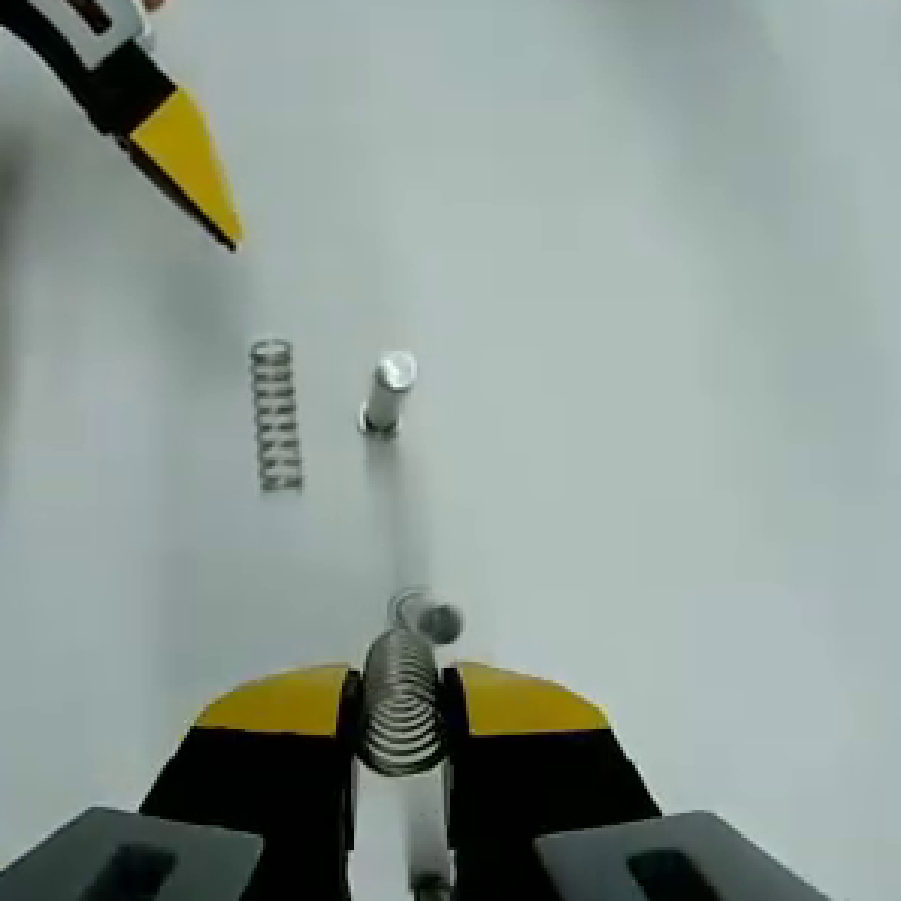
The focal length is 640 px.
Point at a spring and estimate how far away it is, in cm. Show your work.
Location: (270, 358)
Opposite edges: (269, 339), (282, 489)
Size in the image = sqrt((282 - 269)^2 + (489 - 339)^2) = 151 px
True size ≈ 5.5 cm
Depth = focal length * true size / size in the image = 640 * 5.5 / 151 = 23.3 cm
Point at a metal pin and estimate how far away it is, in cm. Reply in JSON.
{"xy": [397, 370], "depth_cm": 17.3}
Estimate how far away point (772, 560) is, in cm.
22.3
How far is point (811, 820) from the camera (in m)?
0.186
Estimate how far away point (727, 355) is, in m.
0.249
